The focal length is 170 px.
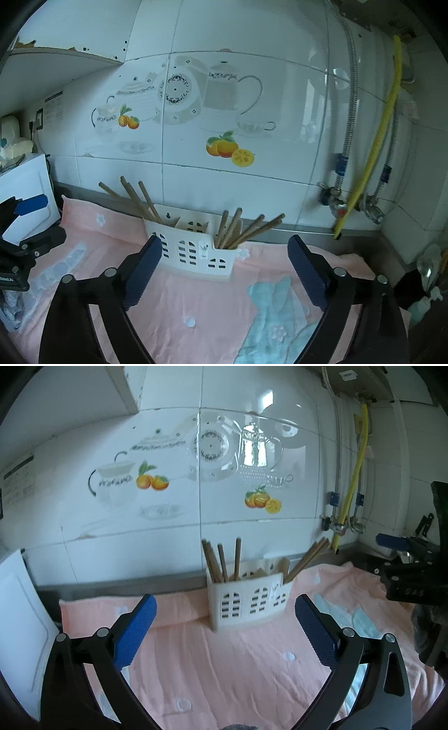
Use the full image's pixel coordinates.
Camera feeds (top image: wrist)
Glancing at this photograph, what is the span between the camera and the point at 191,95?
0.30m

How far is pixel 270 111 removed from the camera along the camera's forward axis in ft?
0.99

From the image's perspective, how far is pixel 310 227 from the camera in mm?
392

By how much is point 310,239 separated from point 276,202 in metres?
0.13

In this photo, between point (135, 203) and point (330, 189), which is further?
point (330, 189)

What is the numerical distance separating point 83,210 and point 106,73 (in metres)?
0.41

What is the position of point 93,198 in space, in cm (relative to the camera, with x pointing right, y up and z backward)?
(-39.7, -2.3, -41.9)

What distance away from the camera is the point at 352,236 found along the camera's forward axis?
1.203 ft

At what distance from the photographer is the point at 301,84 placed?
0.27m

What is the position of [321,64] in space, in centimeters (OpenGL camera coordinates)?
(19.9, 26.0, -24.0)

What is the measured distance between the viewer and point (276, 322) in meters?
0.26

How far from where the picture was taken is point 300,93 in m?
0.28

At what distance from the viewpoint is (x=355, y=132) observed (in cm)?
28.4

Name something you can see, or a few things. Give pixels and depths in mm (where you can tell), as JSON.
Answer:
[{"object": "yellow hose", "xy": [377, 134]}, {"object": "holder", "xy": [193, 249], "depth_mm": 317}]

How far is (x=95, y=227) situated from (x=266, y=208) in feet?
1.66

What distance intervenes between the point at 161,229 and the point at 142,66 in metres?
0.36

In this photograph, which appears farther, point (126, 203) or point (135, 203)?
point (126, 203)
